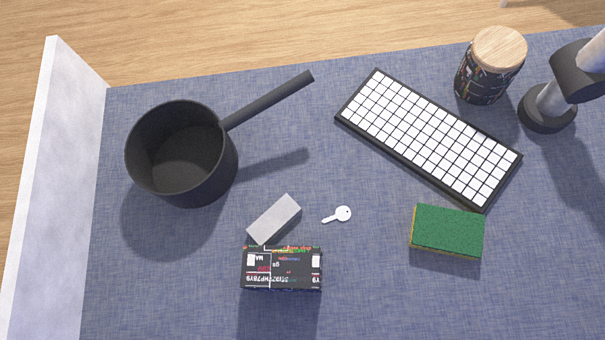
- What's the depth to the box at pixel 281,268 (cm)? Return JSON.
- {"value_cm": 58.6}
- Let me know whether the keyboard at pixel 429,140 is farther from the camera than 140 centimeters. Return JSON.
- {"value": false}
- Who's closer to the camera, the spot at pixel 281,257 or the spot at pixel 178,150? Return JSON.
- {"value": "spot at pixel 281,257"}
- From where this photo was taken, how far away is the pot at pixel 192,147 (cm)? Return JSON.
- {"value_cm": 75.0}
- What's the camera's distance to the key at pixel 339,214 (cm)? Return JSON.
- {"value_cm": 67.7}
